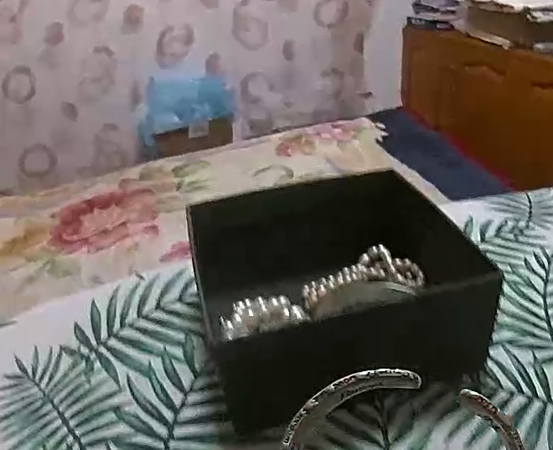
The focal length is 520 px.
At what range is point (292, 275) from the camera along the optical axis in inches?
12.50

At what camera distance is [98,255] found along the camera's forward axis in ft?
3.270

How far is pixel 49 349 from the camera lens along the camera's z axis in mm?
287

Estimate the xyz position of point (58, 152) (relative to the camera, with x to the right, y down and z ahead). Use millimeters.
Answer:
(-892, -333, 1961)

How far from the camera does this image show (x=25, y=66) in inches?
70.18

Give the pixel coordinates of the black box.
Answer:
(357,363)

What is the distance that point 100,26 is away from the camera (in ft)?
6.039

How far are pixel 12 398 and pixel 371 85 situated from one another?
7.325 ft

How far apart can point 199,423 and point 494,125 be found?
1802 mm

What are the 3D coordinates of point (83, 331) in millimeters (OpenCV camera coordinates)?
(-120, 57, 297)

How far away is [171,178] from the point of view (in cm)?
128.6

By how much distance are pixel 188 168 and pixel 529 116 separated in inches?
43.76

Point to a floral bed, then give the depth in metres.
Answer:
(72, 220), 1.158 metres

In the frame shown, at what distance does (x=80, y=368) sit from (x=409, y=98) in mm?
2249

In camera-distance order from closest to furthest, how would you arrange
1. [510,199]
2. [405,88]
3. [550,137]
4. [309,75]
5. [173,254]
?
[510,199] → [173,254] → [550,137] → [309,75] → [405,88]

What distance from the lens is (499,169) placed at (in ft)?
5.851

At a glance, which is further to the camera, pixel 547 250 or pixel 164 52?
pixel 164 52

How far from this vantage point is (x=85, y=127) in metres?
1.972

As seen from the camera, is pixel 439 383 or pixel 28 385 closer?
pixel 439 383
